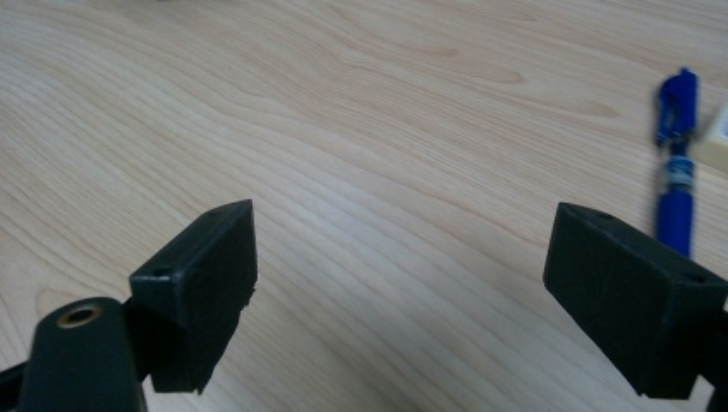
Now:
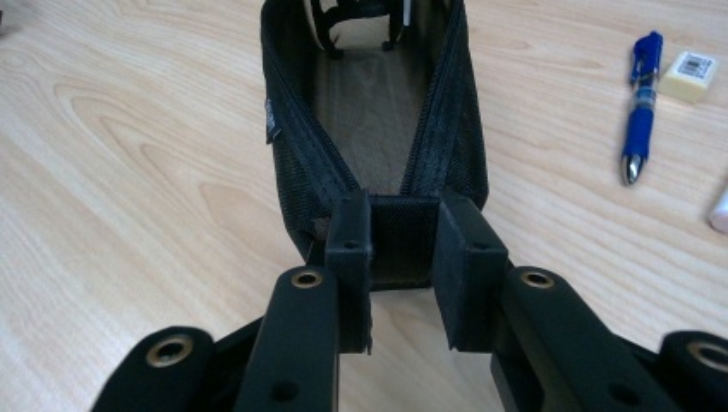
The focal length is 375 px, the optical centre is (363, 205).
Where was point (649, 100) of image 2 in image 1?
[687, 178]
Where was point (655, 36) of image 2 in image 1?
[687, 76]
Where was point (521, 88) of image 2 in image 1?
[511, 144]
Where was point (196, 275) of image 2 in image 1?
out of view
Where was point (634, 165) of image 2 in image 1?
hidden
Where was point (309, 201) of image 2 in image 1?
out of view
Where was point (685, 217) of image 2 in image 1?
out of view
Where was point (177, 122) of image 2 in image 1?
[32, 179]
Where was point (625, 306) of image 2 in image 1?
out of view
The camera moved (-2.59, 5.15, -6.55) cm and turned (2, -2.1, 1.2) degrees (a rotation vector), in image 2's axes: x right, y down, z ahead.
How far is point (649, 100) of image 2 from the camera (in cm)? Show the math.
Same point in image 1: (687, 178)
Lens distortion: small
With the camera's turn undone = (687, 178) rotated by (-2, 2.1, -1.2) degrees = (710, 183)
Disparity in y = 183 - 100 = 83 px
Pixels from centre = 183 - 205 = -22 px
Depth = (focal length * move down - pixels from centre * move ahead) / disparity = (375 * 5.15 - (-22) * (-6.55)) / 83 = (1931.25 - 144.1) / 83 = 1787.15 / 83 = 21.5 cm
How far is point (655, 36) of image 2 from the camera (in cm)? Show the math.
Same point in image 1: (687, 76)
Lens distortion: small
With the camera's turn undone = (687, 76) rotated by (-2, 2.1, -1.2) degrees = (705, 79)
Disparity in x = 705 - 655 = 50 px
Pixels from centre = 705 - 363 = 342 px
Depth = (focal length * move right - pixels from centre * move ahead) / disparity = (375 * (-2.59) - 342 * (-6.55)) / 50 = (-971.25 - (-2240.1)) / 50 = 1268.85 / 50 = 25.4 cm
